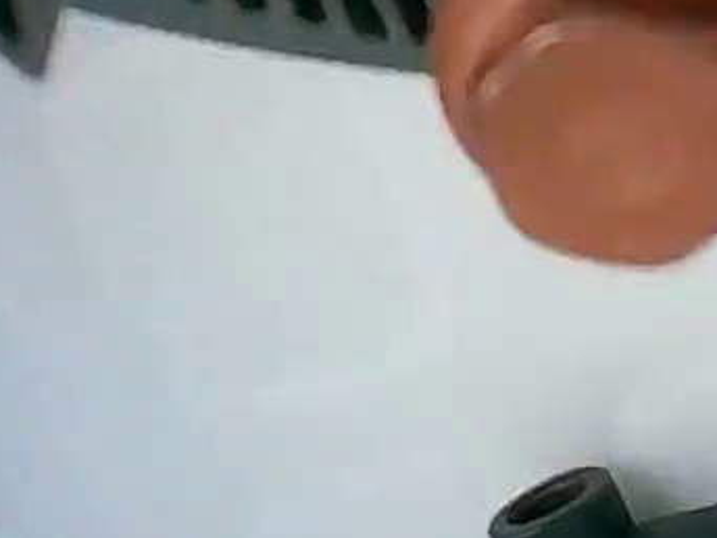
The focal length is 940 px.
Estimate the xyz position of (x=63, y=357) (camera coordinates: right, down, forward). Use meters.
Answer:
(-0.061, 0.018, 0.205)

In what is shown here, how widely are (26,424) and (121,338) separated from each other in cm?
2.5

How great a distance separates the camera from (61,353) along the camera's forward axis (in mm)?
206

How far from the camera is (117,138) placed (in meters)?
0.220

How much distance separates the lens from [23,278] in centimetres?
20.9

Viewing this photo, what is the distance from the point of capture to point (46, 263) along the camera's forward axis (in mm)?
211

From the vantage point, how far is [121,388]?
205 mm

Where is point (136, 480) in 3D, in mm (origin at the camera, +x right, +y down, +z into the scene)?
(-45, 43, 199)

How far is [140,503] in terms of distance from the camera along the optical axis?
198 mm

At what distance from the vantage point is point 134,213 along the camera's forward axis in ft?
0.713

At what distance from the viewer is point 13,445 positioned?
0.198 meters

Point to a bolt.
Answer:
(630, 78)
